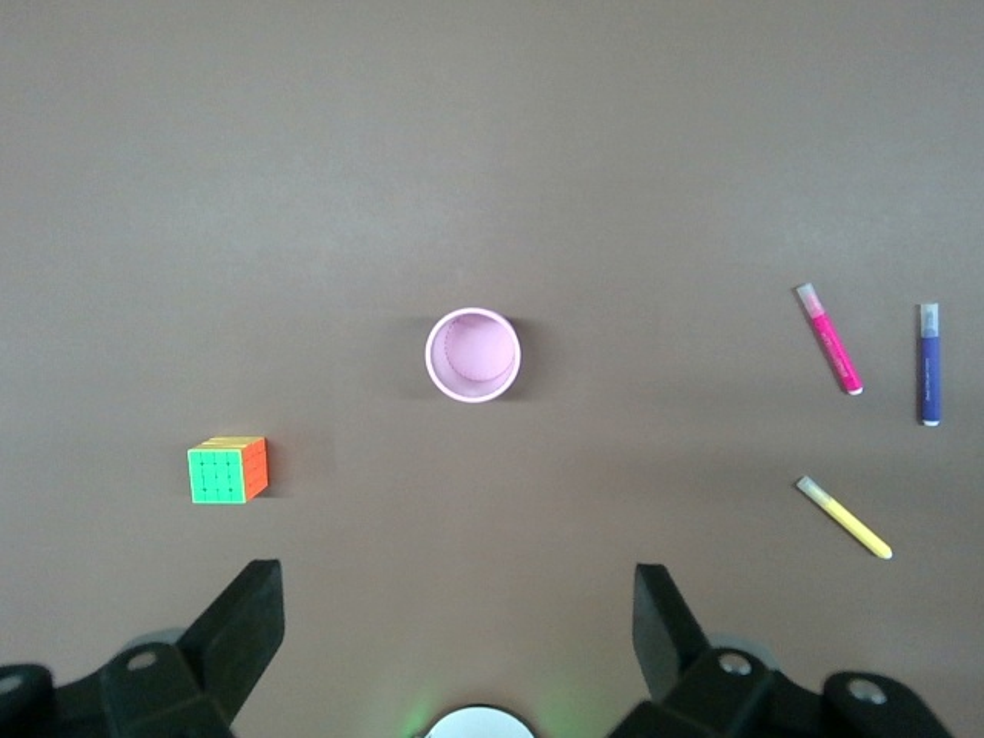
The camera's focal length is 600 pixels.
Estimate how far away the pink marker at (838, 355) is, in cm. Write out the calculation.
Physical size: about 13.2 cm
Endpoints: (804, 285), (857, 395)
Apparent size = sqrt((857 - 804)^2 + (395 - 285)^2) = 122 px
Depth = focal length * physical size / apparent size = 600 * 13.2 / 122 = 64.9 cm
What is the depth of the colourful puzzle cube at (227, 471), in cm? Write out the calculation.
Physical size: about 7.3 cm
Endpoints: (227, 437), (227, 503)
Apparent size = 503 - 437 = 66 px
Depth = focal length * physical size / apparent size = 600 * 7.3 / 66 = 66.4 cm
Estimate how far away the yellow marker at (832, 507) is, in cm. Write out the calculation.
Physical size: about 13.6 cm
Endpoints: (799, 479), (890, 557)
Apparent size = sqrt((890 - 799)^2 + (557 - 479)^2) = 120 px
Depth = focal length * physical size / apparent size = 600 * 13.6 / 120 = 68.0 cm
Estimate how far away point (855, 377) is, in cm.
63.5
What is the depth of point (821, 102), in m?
0.607
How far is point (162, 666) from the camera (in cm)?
10.3
